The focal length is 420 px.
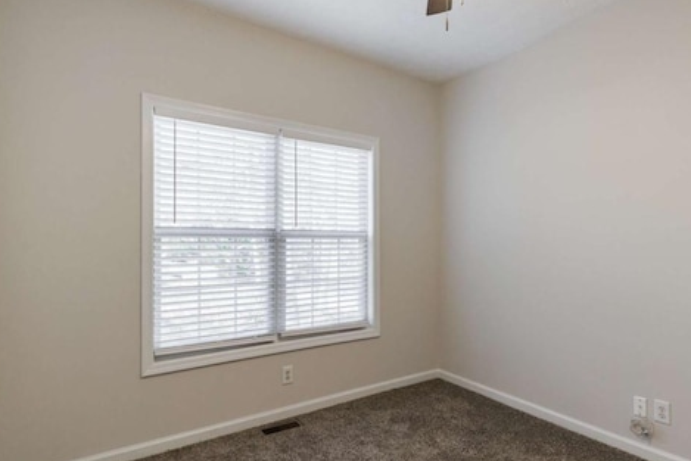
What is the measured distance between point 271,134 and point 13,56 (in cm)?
132

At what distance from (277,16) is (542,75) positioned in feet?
5.99

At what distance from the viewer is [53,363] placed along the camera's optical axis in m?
2.32

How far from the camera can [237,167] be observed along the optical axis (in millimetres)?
2858

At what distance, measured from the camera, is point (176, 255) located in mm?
2654

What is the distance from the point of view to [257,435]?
2.69 m

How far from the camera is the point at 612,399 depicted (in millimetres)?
2336

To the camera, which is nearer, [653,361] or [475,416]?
[653,361]

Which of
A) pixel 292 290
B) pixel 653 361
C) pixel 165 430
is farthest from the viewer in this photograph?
pixel 292 290

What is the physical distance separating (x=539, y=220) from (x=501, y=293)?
649 mm

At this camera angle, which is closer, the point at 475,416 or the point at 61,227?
the point at 61,227

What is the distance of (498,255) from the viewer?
315 cm

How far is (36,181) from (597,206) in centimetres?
313

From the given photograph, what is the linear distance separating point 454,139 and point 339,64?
1146mm

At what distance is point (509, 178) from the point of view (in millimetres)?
3084

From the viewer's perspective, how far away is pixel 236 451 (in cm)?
250

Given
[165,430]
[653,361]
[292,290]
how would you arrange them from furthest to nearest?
[292,290], [165,430], [653,361]

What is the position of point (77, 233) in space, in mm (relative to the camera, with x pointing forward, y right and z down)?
(2399, -1395, 23)

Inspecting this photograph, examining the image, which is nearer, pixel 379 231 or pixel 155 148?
pixel 155 148

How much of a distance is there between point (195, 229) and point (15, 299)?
90 centimetres

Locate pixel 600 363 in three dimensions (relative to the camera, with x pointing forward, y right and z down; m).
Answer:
(2.42, 1.60, 0.83)

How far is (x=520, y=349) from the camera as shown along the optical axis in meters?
2.93

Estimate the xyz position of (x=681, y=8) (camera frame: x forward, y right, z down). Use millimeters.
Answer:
(2102, 1800, -1190)
